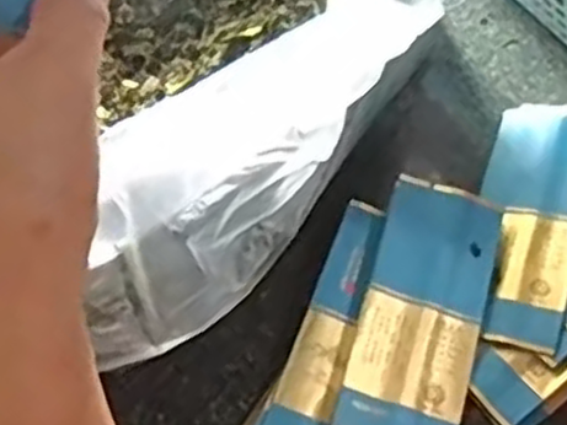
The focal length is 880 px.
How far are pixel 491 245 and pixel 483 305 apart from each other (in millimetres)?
31

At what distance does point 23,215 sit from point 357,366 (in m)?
0.20

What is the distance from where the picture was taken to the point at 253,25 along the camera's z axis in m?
0.40

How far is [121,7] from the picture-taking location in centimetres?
43.5

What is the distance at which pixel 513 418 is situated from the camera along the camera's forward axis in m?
0.39

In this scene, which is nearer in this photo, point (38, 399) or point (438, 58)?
point (38, 399)

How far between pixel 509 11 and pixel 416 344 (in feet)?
0.79

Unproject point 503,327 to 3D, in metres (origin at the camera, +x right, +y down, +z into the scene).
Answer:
(0.103, 0.053, 0.408)

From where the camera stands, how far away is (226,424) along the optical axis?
401 mm

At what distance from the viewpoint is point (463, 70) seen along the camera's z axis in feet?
1.68

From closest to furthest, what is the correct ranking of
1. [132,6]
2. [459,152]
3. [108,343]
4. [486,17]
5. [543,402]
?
[108,343], [543,402], [132,6], [459,152], [486,17]

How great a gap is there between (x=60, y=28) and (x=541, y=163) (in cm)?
27.3

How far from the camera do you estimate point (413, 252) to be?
41.2 cm

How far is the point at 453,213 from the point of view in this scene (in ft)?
1.39

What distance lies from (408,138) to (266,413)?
181 mm

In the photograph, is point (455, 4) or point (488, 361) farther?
point (455, 4)

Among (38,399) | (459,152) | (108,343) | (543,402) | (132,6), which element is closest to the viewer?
(38,399)

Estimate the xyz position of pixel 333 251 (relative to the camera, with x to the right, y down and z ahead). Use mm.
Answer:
(24, 18, 422)

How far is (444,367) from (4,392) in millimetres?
222

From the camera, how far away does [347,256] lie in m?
0.42

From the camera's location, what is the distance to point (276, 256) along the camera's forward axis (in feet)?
1.11

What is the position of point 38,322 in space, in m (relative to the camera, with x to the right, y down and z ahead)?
(-0.063, 0.028, 0.233)
